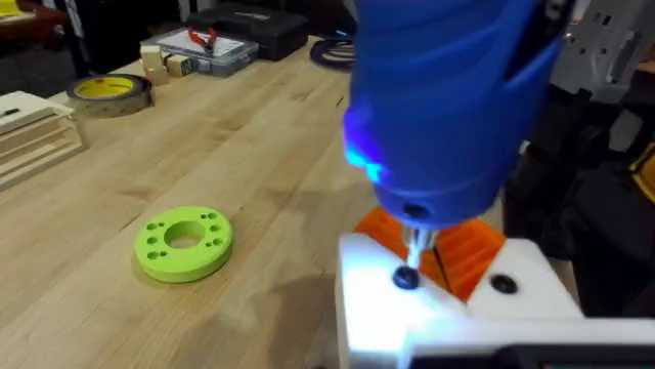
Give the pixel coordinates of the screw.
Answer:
(406, 277)

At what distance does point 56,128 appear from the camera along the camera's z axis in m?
0.467

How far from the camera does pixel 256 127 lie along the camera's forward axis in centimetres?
57.1

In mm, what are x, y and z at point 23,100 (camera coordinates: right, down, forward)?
(-379, -109, 468)

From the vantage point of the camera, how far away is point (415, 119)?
9.3 centimetres

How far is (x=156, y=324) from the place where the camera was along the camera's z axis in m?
0.303

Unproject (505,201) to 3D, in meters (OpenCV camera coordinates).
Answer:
(0.224, 0.016, 0.463)

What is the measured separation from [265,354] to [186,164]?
282 millimetres

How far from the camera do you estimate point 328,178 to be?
479mm

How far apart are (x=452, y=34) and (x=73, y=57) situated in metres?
2.944

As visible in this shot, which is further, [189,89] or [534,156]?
[189,89]

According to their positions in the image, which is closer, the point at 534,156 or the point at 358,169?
the point at 534,156

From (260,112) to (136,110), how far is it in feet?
0.621

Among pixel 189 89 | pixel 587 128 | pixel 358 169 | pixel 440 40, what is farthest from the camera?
pixel 189 89

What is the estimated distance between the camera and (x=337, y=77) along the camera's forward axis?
2.473ft

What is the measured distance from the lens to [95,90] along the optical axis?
58.4cm

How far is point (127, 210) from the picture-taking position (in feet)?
1.328

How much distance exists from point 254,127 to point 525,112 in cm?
50.5
